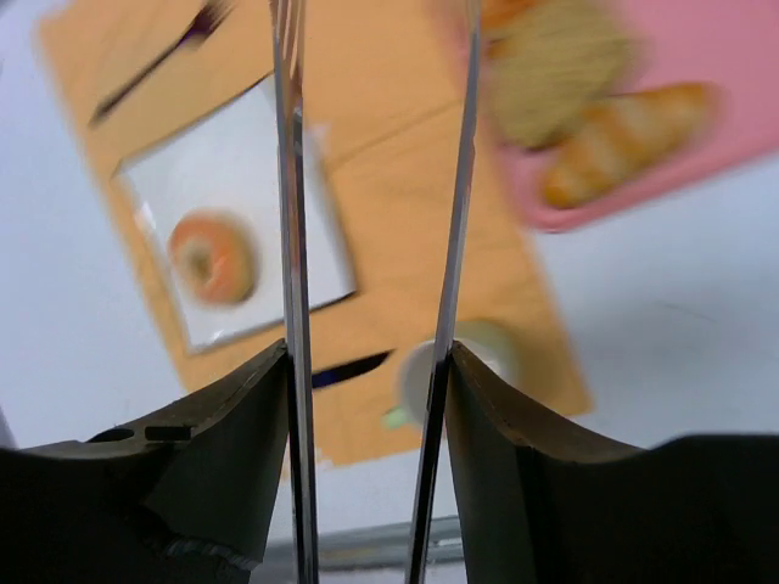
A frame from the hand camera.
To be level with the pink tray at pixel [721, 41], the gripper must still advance 0.267 m.
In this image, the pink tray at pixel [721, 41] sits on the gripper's right.
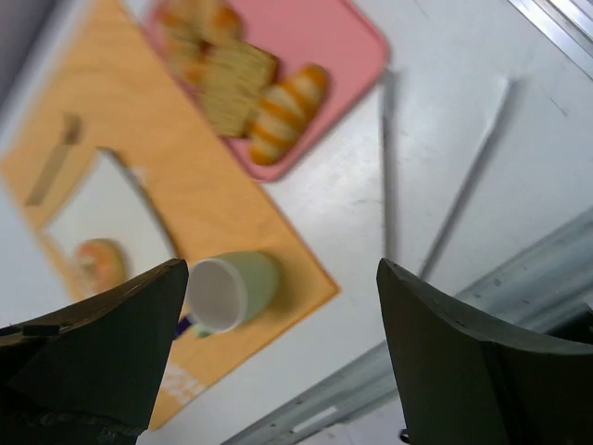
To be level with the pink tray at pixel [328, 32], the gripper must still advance 0.347 m.
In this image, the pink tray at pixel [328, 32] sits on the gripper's right.
